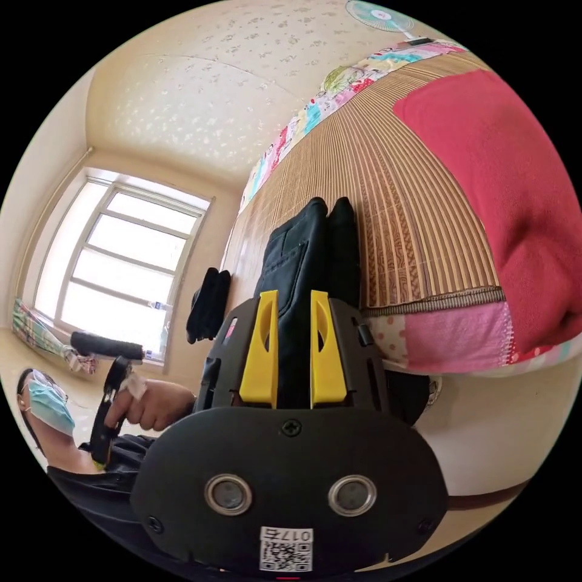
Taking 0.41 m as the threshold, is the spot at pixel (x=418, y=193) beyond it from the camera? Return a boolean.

false

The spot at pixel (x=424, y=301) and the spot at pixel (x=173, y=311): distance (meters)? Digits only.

1.86

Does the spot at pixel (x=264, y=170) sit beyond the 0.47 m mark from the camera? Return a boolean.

true

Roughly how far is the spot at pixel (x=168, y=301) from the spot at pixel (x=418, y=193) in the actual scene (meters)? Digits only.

2.05

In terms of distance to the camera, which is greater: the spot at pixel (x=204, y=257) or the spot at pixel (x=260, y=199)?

spot at pixel (x=204, y=257)

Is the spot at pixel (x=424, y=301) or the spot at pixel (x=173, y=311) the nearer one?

spot at pixel (x=424, y=301)

